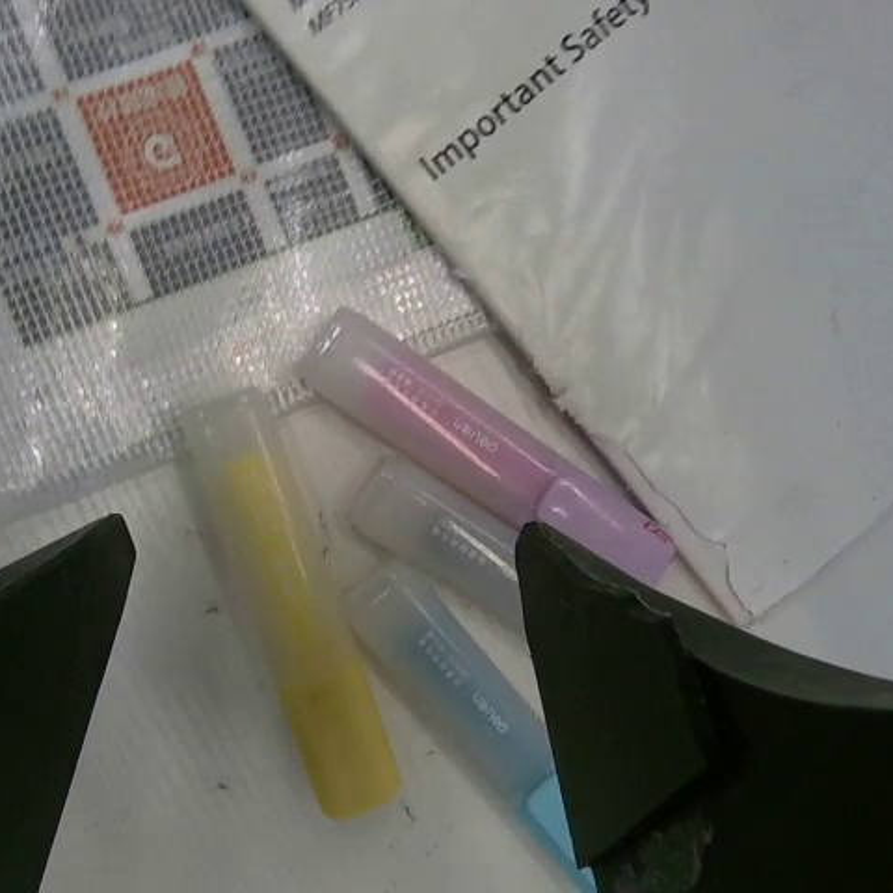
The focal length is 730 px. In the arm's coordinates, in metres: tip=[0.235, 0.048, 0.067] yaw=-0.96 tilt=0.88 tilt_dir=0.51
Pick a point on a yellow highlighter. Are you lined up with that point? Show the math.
Yellow highlighter: pixel (253, 497)
Spot straight below the gripper: (306, 516)
Gap right in the picture ≈ -0.014 m
Gap up in the picture ≈ 0.005 m
Picture right, in the arm's axes = (cos(yaw), sin(yaw)) = (cos(-0.96), sin(-0.96)) = (0.574, -0.819)
Picture up, in the arm's axes = (-sin(yaw), cos(yaw)) = (0.819, 0.574)
Move = gap right * picture right + gap up * picture up = -0.014 * (0.574, -0.819) + 0.005 * (0.819, 0.574) = (-0.004, 0.014) m
Goal = tip + move = (0.235, 0.048) + (-0.004, 0.014) = (0.231, 0.062) m
Distance to move = sqrt((-0.004)^2 + 0.014^2) = 0.015 m
Lined up (within 0.02 m)? 0.015 < 0.02, so yes
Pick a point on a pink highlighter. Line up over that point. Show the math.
Pink highlighter: pixel (358, 367)
Spot straight below the gripper: (306, 516)
Gap right in the picture ≈ 0.013 m
Gap up in the picture ≈ 0.040 m
Picture right, in the arm's axes = (cos(yaw), sin(yaw)) = (cos(-0.96), sin(-0.96)) = (0.574, -0.819)
Picture up, in the arm's axes = (-sin(yaw), cos(yaw)) = (0.819, 0.574)
Move = gap right * picture right + gap up * picture up = 0.013 * (0.574, -0.819) + 0.040 * (0.819, 0.574) = (0.040, 0.012) m
Goal = tip + move = (0.235, 0.048) + (0.040, 0.012) = (0.275, 0.060) m
Distance to move = sqrt(0.040^2 + 0.012^2) = 0.042 m
Lined up before the move (within 0.02 m)? 0.042 >= 0.02, so no
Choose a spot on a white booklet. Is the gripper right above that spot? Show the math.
White booklet: pixel (689, 194)
Spot straight below the gripper: (306, 516)
Gap right in the picture ≈ 0.105 m
Gap up in the picture ≈ 0.090 m
Picture right, in the arm's axes = (cos(yaw), sin(yaw)) = (cos(-0.96), sin(-0.96)) = (0.574, -0.819)
Picture up, in the arm's axes = (-sin(yaw), cos(yaw)) = (0.819, 0.574)
Move = gap right * picture right + gap up * picture up = 0.105 * (0.574, -0.819) + 0.090 * (0.819, 0.574) = (0.134, -0.034) m
Goal = tip + move = (0.235, 0.048) + (0.134, -0.034) = (0.369, 0.014) m
Distance to move = sqrt(0.134^2 + (-0.034)^2) = 0.138 m
Lined up (within 0.02 m)? 0.138 >= 0.02, so no
